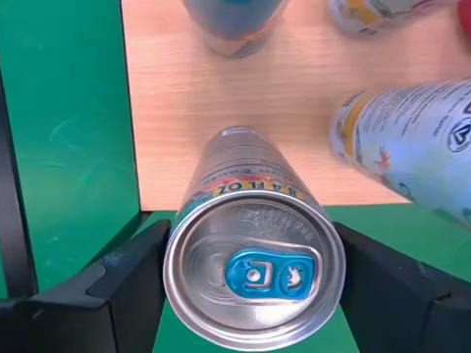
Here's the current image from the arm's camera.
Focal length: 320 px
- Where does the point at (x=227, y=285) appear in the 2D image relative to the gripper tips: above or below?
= Below.
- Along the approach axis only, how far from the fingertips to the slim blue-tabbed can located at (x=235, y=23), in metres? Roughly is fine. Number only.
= 0.04
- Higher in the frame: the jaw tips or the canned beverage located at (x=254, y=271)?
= The jaw tips.
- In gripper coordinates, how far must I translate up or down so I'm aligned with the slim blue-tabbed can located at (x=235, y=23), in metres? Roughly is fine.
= up by 0.07
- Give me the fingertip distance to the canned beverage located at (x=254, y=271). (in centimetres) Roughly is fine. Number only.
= 2
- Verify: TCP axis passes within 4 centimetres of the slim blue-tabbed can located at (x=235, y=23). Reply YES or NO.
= NO.
